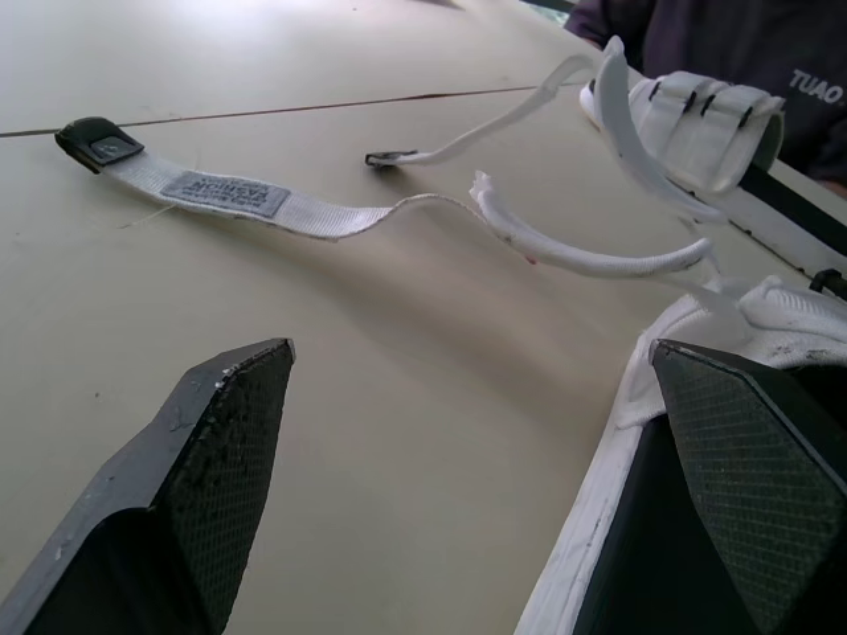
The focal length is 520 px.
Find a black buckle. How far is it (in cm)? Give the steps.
Location: (95, 142)
Edge pixels: (70, 123), (120, 160)
Size in pixels = sqrt((120 - 70)^2 + (160 - 123)^2) = 62 px
Actual size: about 2.1 cm
Distance = focal length * actual size / size in pixels = 520 * 2.1 / 62 = 17.6 cm
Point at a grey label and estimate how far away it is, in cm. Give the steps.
Location: (228, 192)
Edge pixels: (173, 181), (281, 204)
Size in pixels = sqrt((281 - 173)^2 + (204 - 181)^2) = 110 px
Actual size: about 3.9 cm
Distance = focal length * actual size / size in pixels = 520 * 3.9 / 110 = 18.4 cm
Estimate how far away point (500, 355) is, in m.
0.186
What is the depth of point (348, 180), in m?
0.234
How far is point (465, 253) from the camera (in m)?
0.221
